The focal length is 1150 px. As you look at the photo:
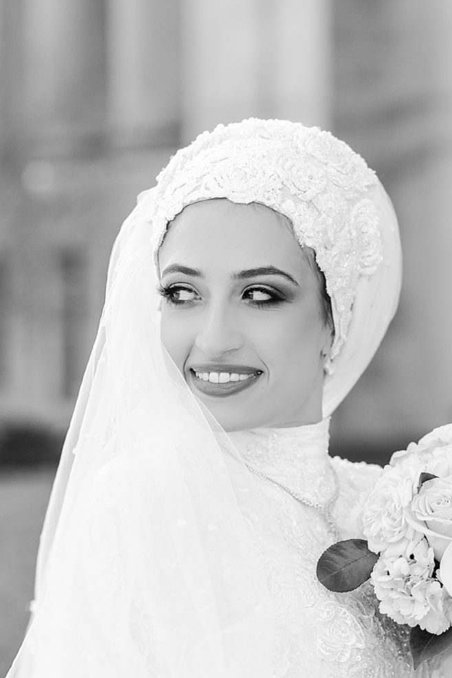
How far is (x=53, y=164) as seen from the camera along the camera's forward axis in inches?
521

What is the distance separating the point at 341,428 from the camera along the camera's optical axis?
10961 mm

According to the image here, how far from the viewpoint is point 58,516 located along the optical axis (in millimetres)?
2351

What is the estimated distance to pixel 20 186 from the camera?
1271 centimetres

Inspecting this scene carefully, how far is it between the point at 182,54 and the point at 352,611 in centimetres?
1123

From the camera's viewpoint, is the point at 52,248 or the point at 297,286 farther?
the point at 52,248

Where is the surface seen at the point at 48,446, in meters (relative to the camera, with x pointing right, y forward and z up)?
(-1.97, 12.68, -1.18)

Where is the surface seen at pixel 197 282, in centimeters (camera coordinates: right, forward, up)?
(-5, 214, 11)

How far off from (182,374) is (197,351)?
6 cm

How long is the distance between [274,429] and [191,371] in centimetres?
21

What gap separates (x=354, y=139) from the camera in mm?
10666

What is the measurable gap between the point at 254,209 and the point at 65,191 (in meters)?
11.0

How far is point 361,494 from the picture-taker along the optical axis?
7.29ft

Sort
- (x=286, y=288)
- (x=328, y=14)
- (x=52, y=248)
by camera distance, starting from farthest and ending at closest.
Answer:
(x=52, y=248) → (x=328, y=14) → (x=286, y=288)

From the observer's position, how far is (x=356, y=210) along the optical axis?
233 cm

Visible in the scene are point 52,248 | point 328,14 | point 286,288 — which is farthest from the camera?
point 52,248

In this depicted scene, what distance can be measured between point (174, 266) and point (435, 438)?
1.94 feet

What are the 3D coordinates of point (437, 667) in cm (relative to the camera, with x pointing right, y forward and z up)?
(37, 199, -57)

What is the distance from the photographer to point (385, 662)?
2098mm

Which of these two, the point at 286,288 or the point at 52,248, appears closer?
the point at 286,288

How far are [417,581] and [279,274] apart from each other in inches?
23.9

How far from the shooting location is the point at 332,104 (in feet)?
34.6
